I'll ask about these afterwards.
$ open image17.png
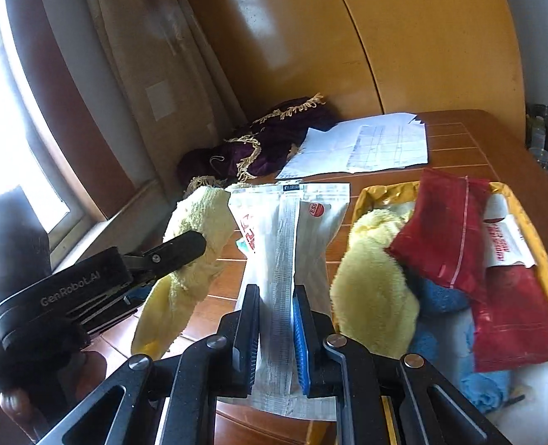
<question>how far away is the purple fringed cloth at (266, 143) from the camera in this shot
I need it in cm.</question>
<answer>54.1</answer>
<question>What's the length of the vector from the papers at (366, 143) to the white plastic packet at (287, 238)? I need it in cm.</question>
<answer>42.7</answer>
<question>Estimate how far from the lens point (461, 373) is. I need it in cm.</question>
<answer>12.5</answer>
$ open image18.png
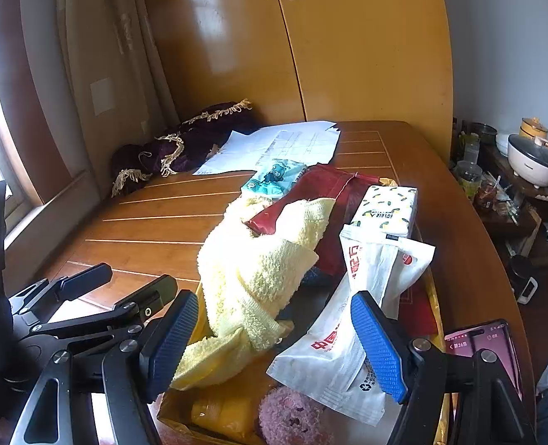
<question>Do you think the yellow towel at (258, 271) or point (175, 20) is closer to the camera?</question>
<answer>yellow towel at (258, 271)</answer>
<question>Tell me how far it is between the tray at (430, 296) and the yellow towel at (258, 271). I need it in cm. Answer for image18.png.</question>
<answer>13.2</answer>
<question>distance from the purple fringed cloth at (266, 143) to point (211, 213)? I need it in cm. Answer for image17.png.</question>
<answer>39.8</answer>
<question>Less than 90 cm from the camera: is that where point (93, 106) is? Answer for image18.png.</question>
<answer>Yes.</answer>
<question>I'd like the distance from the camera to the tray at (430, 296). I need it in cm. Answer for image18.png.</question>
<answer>16.3</answer>
